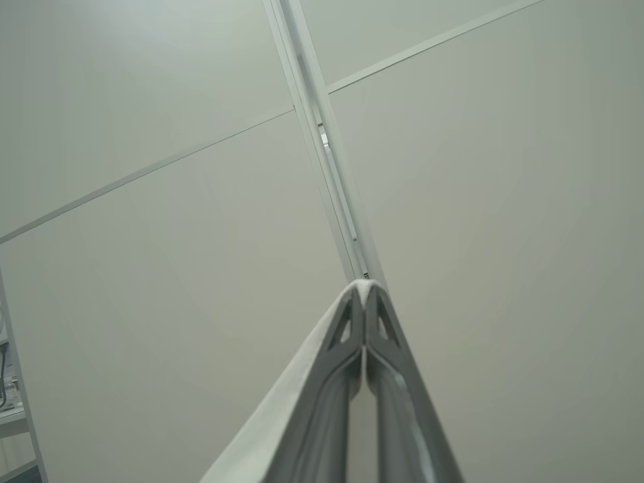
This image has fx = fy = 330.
What's the distance to the point at (545, 109) from the camera position?
~0.582 meters

Estimate the camera's range to the point at (86, 99).
~0.918 meters

The point at (217, 184) closer than the point at (23, 209)?
Yep

Measure the straight-line distance from the point at (39, 195) to the point at (545, 109).
~1.220 meters

